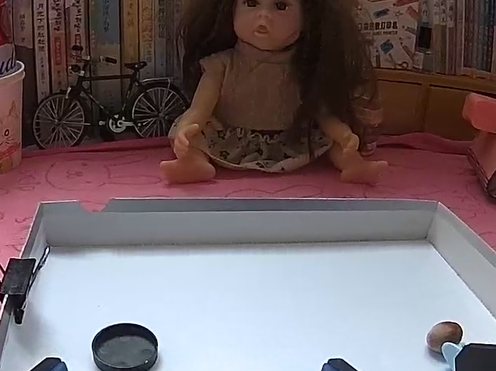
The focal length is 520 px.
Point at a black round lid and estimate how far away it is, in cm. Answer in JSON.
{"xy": [122, 347], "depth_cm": 26.1}
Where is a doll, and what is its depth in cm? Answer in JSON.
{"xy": [275, 52], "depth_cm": 45.8}
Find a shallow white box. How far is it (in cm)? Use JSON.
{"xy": [248, 294], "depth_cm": 31.3}
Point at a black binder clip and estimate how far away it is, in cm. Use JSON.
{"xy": [14, 279], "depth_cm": 25.5}
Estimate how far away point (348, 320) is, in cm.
29.4
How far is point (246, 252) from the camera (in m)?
0.35
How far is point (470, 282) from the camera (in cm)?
32.8
